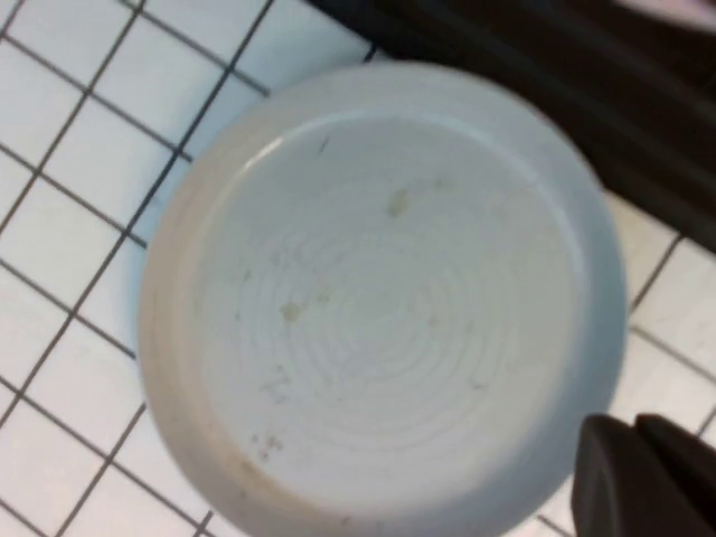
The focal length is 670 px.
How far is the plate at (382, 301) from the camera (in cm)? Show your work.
True span ~ 20.6 cm
Edges: (140, 299), (624, 299)
Span in the image = 624 - 140 = 484 px
Distance from the camera = focal length * true span / span in the image = 670 * 20.6 / 484 = 28.5 cm
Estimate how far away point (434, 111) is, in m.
0.30
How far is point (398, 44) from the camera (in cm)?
29.5
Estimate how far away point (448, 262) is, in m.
0.30
